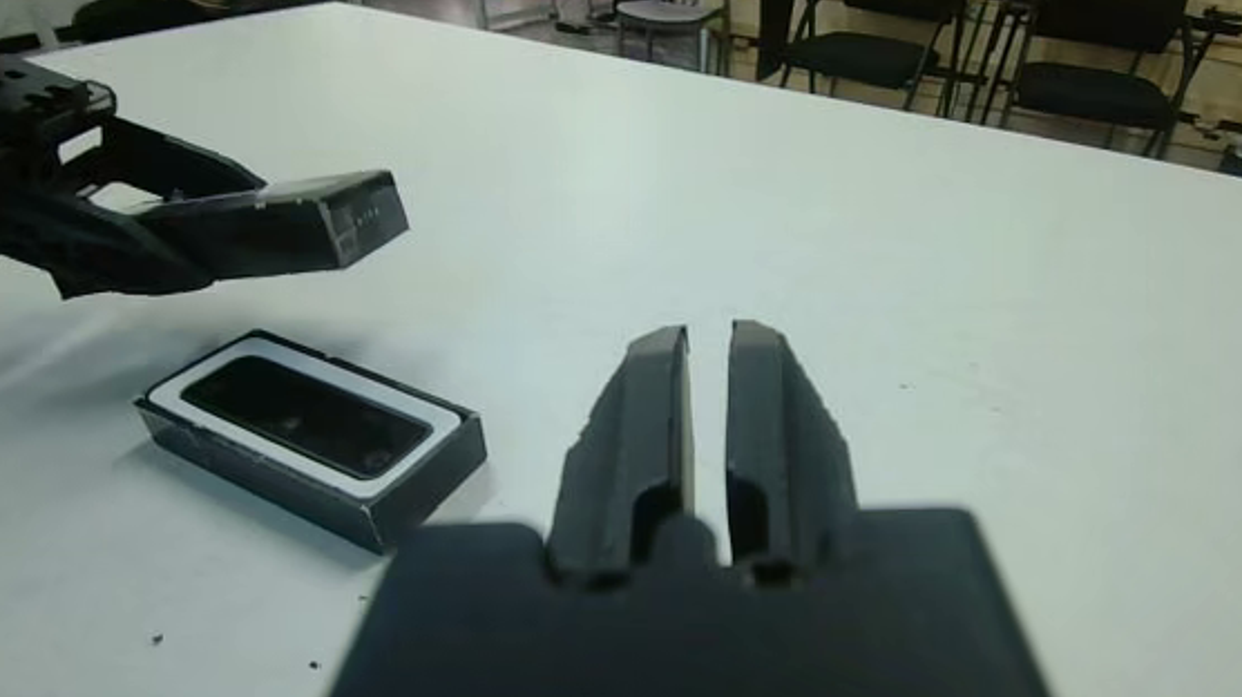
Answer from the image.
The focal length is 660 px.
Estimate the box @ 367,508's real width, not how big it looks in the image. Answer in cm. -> ~5.3 cm.
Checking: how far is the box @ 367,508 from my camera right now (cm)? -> ~19.1 cm.
